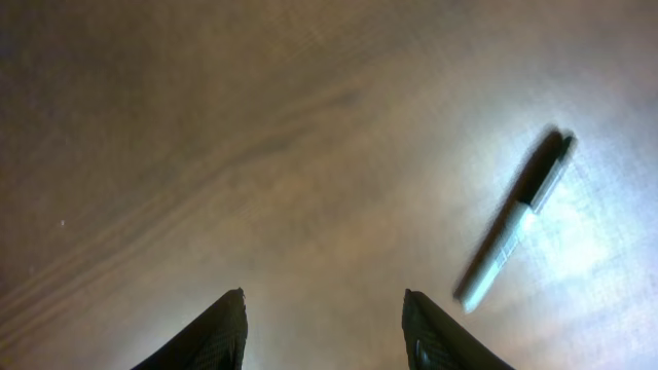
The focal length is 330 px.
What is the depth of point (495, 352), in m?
0.261
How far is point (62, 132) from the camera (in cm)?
21.8
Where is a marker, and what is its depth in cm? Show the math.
Position in the image: (540, 175)
Endpoints: (461, 305), (565, 133)
Apparent size = sqrt((565 - 461)^2 + (305 - 133)^2) = 201 px
Real size ≈ 13.7 cm
Depth = focal length * real size / apparent size = 330 * 13.7 / 201 = 22.5 cm
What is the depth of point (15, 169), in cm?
22.8
